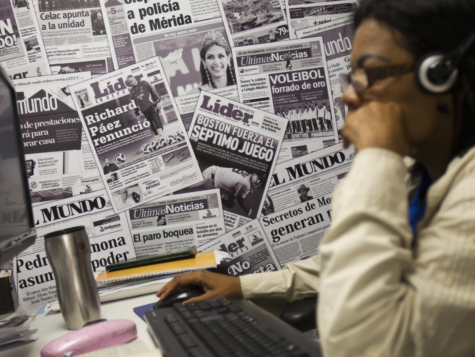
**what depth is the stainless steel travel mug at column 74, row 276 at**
About 92.5 centimetres

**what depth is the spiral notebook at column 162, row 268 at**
About 114.1 centimetres

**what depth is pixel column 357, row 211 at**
About 65.5 centimetres

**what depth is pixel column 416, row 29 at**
About 70.1 centimetres

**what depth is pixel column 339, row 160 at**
About 145.1 centimetres

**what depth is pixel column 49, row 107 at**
About 135.6 centimetres

